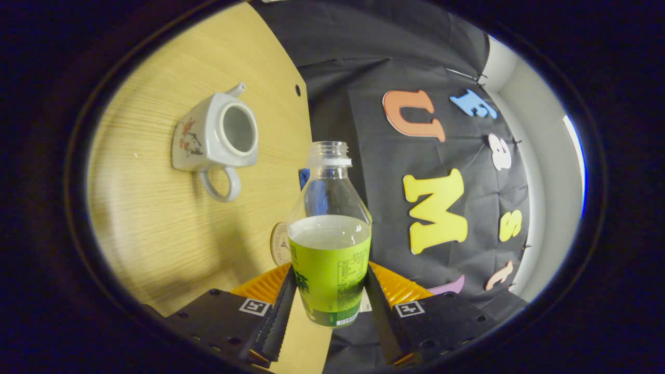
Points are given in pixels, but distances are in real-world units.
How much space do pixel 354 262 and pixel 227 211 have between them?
17.5 centimetres

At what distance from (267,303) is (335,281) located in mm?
48

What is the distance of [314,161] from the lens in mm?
109

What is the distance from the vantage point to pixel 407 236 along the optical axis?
60.9 centimetres

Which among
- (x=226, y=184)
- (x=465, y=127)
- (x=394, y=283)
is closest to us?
(x=394, y=283)

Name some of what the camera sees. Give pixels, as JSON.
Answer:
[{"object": "wooden table", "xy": [156, 228]}, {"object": "teapot", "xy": [215, 137]}, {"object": "coaster", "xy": [281, 243]}, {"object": "water bottle", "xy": [329, 244]}]

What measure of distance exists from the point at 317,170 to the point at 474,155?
37.49 inches

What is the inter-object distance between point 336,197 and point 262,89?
38.0 cm

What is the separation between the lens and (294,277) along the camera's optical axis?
117 mm

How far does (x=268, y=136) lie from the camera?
0.330 meters

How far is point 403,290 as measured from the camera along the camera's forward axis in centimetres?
8.2

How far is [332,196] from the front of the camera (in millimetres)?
105

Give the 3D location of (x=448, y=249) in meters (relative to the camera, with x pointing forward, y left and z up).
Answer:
(0.578, -0.513, -0.295)

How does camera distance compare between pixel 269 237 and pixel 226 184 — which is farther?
pixel 269 237

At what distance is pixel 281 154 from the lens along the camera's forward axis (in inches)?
15.35

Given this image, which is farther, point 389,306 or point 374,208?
point 374,208

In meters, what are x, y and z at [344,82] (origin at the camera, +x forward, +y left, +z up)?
(0.710, -0.058, 0.651)

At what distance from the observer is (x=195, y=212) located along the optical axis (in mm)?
130
